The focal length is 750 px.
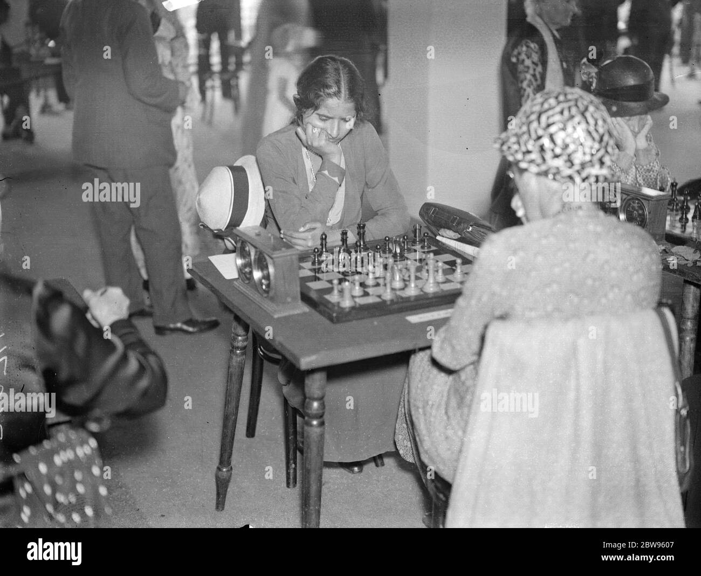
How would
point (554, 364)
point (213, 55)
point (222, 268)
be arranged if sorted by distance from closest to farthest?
1. point (554, 364)
2. point (222, 268)
3. point (213, 55)

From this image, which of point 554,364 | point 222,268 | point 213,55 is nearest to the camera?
point 554,364

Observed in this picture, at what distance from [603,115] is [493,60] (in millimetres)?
3814

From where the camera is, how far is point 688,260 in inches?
121

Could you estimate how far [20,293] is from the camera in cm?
226

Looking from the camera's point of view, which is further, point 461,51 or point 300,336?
point 461,51

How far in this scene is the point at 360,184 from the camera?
3.49m

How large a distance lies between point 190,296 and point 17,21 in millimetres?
2033

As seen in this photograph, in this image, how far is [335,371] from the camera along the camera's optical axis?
9.77 ft

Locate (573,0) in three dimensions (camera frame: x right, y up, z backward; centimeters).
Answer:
(161, 208, -542)

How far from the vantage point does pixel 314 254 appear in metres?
2.78

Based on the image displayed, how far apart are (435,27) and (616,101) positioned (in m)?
1.64

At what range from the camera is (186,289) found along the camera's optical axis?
5129mm

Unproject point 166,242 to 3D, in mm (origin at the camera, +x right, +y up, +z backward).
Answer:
(-1178, 293, -4797)

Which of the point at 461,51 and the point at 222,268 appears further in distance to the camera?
the point at 461,51

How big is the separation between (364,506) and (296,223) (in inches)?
48.5

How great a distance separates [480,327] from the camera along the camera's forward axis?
202 centimetres

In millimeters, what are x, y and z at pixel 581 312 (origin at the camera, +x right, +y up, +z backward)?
(601, -65, -1955)

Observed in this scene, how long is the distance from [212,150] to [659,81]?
3.38 m

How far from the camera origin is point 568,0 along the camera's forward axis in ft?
17.7

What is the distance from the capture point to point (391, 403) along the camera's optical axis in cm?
310

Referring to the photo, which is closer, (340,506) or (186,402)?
(340,506)

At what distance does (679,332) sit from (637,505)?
1.18m
